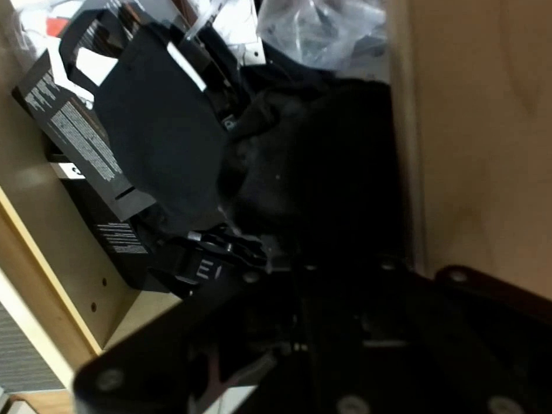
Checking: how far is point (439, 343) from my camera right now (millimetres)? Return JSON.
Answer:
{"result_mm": 91}
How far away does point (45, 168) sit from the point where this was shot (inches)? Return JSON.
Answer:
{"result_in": 13.3}
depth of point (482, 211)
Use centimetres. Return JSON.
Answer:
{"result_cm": 12.3}
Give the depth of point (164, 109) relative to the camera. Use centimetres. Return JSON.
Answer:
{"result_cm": 24.6}
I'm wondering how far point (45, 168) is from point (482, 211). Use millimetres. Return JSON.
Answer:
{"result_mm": 327}
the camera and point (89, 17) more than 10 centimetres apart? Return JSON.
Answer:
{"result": true}
